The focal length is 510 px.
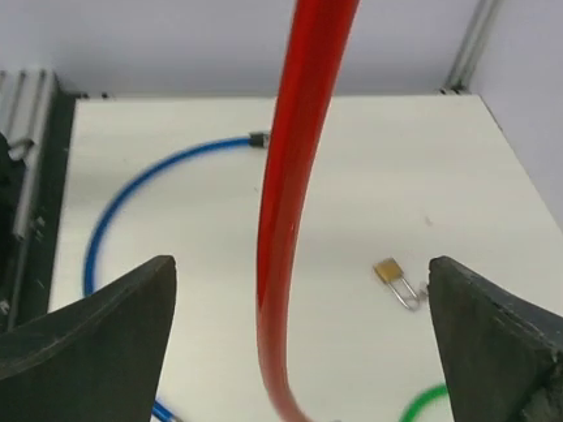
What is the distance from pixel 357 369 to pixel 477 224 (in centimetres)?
30.0

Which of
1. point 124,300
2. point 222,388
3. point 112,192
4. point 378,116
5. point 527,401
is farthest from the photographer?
point 378,116

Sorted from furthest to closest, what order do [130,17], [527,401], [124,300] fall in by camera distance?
1. [130,17]
2. [124,300]
3. [527,401]

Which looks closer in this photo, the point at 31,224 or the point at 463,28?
the point at 31,224

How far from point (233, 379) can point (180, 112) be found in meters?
0.440

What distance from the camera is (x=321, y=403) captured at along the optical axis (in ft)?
1.791

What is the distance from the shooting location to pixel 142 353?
4.76 inches

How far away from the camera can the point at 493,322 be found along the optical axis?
0.319 ft

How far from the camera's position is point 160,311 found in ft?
0.444

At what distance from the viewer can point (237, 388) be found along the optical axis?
547mm

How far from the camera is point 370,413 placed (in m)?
0.544

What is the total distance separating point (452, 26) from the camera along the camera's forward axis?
0.885 metres

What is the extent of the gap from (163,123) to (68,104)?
0.511ft

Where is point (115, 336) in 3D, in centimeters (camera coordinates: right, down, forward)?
(-3.3, 2.5, 10.4)

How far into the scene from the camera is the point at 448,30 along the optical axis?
0.890m

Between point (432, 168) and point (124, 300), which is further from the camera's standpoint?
point (432, 168)

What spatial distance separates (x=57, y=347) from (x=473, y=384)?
8.4 cm

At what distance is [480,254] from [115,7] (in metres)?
0.648

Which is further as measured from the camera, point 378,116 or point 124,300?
point 378,116

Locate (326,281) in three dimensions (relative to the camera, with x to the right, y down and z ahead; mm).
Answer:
(57, 89, 643)

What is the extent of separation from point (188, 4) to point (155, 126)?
19.6cm

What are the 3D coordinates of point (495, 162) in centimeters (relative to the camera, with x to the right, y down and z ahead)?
(35.3, -8.0, 82.2)

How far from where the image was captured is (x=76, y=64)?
2.771ft
